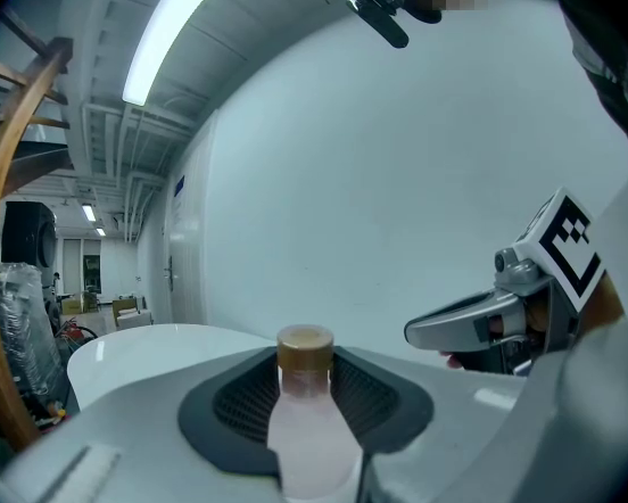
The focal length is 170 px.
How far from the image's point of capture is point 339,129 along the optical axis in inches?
16.80

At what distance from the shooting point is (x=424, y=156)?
12.51 inches

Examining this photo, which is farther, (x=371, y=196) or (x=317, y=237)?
(x=317, y=237)

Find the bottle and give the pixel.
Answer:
(307, 426)

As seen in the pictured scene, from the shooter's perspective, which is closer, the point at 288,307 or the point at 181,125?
the point at 288,307

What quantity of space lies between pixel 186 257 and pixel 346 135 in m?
1.172

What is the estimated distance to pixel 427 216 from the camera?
0.317 metres

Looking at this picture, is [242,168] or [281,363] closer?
[281,363]

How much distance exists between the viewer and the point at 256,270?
575 millimetres

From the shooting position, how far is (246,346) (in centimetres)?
46.8

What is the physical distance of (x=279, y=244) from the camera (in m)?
0.522

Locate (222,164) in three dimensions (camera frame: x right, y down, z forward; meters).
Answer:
(-0.456, -0.449, 0.762)

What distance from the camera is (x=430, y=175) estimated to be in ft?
1.027

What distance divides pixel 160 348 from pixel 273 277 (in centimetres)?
44.3

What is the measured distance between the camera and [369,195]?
38.3 centimetres

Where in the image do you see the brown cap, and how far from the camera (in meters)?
(305, 348), 0.077 meters

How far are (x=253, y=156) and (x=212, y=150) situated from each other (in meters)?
0.478

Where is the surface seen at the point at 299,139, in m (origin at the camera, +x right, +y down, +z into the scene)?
(-0.041, -0.358, 0.499)

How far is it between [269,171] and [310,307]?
1.549ft
